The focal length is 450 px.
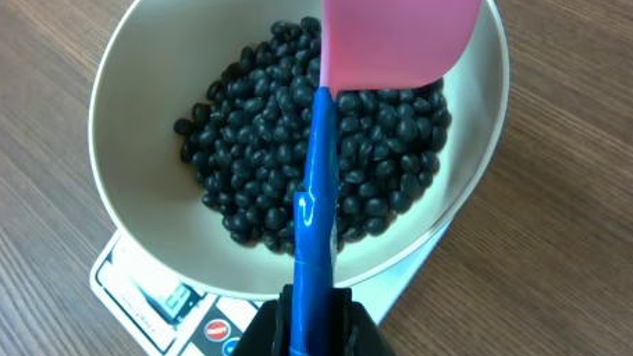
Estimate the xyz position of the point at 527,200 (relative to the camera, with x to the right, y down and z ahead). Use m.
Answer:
(0.110, 0.012, 0.234)

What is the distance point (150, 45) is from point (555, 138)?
212 millimetres

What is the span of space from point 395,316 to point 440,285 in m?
0.03

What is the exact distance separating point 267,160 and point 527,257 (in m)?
0.14

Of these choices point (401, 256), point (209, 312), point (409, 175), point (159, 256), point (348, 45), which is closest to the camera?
point (348, 45)

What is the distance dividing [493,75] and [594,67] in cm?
12.4

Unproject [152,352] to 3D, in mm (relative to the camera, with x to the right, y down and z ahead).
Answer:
(-90, 95, 249)

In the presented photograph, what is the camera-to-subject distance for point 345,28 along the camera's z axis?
0.340 ft

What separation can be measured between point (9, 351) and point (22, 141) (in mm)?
148

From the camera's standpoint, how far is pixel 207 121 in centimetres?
23.4

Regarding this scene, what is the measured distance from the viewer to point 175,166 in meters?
0.23

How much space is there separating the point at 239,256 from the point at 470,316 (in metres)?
0.12

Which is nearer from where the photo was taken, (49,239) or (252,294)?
(252,294)

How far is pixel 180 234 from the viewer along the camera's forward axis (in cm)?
19.7

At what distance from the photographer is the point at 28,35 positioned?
0.37m

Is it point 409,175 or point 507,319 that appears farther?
point 507,319

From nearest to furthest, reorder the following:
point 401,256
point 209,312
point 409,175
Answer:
point 401,256 < point 409,175 < point 209,312

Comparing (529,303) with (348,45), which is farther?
(529,303)

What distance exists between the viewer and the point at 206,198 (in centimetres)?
22.5

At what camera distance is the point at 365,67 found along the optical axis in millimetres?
109

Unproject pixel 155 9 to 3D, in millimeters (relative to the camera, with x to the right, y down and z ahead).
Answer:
(-76, -79, 207)

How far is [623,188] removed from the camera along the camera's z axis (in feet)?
0.73

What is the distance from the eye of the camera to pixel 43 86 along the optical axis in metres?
0.35
